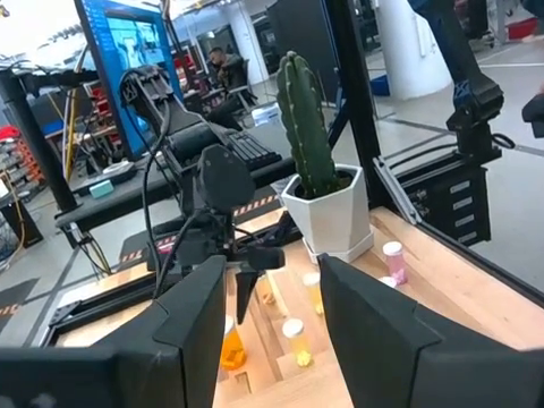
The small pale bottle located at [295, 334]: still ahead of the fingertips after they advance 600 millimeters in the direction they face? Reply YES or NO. NO
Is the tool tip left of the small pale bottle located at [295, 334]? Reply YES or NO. YES
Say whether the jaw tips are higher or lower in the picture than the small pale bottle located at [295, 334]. higher
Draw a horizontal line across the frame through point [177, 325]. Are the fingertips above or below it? above
